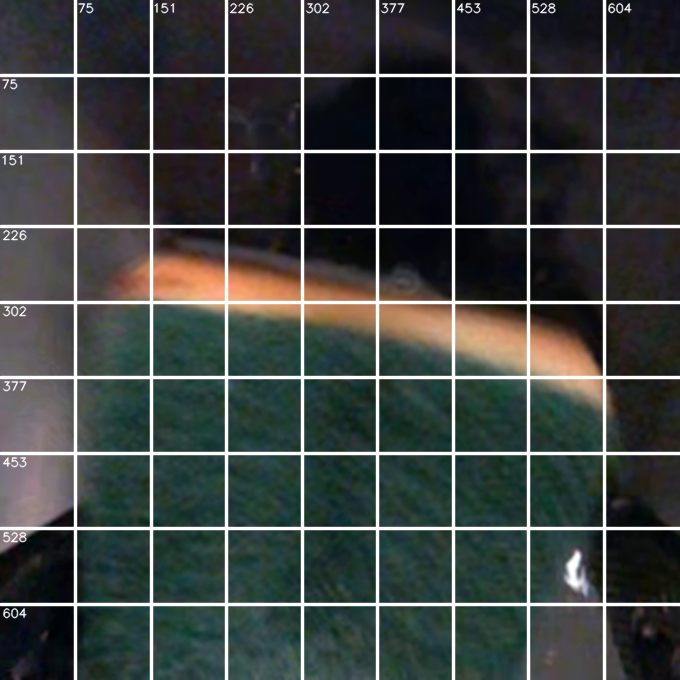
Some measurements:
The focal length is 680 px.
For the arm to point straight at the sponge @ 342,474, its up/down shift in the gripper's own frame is 2 centimetres up.
